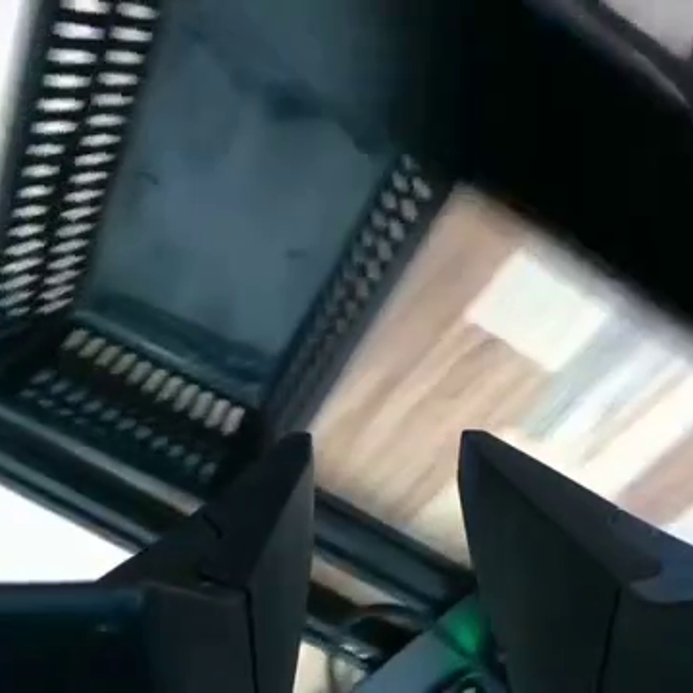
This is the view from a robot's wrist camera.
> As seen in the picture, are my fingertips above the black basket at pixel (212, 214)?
No.
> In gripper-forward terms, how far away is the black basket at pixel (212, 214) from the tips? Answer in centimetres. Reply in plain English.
Along where the gripper points, the separation between its tips and the black basket at pixel (212, 214) is 13.3 centimetres.
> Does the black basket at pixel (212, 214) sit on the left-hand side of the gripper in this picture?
yes
